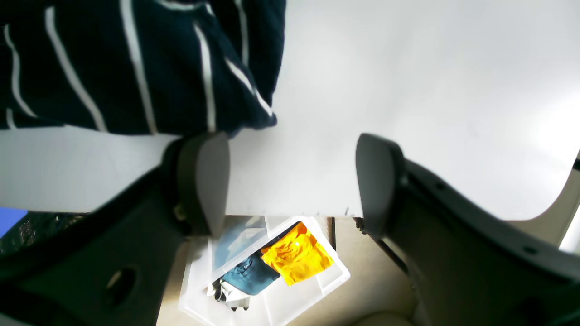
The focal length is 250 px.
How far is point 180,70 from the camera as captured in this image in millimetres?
127

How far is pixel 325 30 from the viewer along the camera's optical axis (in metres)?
0.151

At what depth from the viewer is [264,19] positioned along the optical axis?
135 millimetres

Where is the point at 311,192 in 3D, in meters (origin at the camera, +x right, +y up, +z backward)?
(0.016, -0.023, -0.191)

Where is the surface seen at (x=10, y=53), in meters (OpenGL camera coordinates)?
(-0.131, 0.051, -0.113)

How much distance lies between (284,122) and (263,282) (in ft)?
3.244

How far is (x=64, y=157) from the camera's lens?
0.141 m

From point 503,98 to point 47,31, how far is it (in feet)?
1.002

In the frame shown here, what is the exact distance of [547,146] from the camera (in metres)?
0.243

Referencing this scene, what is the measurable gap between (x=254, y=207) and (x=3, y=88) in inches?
5.81

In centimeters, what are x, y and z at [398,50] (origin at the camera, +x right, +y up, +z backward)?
(7.3, 7.6, -16.7)

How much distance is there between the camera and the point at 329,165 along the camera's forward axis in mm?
187

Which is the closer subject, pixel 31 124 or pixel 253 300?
pixel 31 124

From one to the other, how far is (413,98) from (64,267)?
0.672ft

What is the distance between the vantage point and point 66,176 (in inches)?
5.69

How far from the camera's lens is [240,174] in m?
0.171

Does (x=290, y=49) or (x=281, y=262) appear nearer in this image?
(x=290, y=49)

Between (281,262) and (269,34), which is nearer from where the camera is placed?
(269,34)

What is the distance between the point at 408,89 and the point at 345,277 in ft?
3.068

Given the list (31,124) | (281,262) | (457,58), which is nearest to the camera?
(31,124)

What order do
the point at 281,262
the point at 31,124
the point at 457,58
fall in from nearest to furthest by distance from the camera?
the point at 31,124 < the point at 457,58 < the point at 281,262

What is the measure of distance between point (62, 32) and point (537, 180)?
403 mm

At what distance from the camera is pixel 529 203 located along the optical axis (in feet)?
0.886
